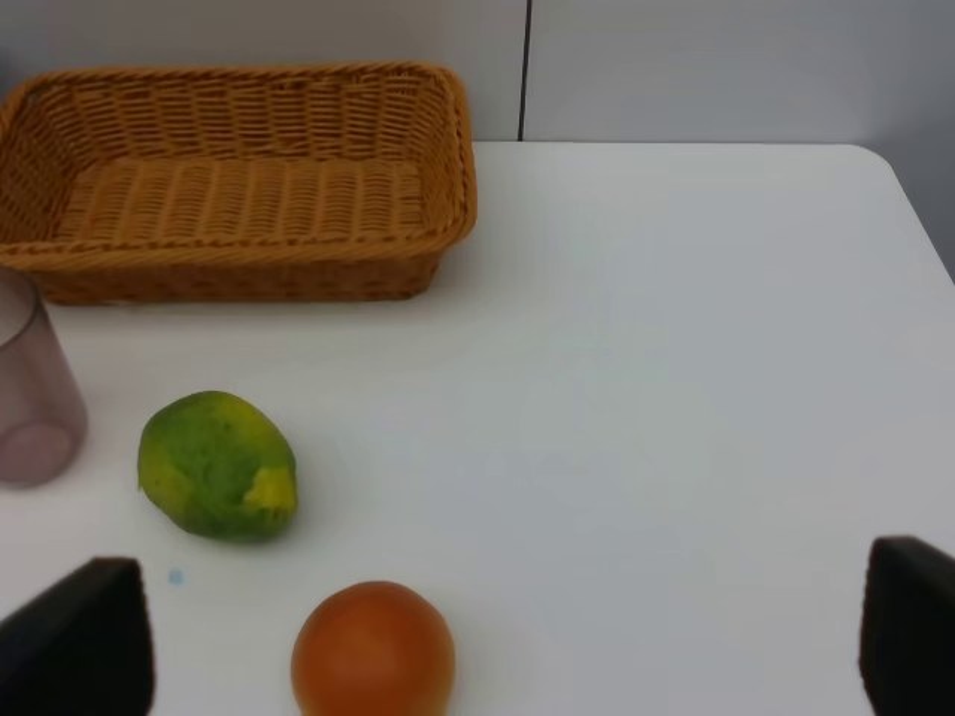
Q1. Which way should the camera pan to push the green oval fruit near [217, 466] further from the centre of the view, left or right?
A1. right

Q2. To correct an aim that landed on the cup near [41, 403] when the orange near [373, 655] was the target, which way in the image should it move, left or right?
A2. right

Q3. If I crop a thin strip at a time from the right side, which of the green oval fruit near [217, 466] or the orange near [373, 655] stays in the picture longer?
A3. the green oval fruit

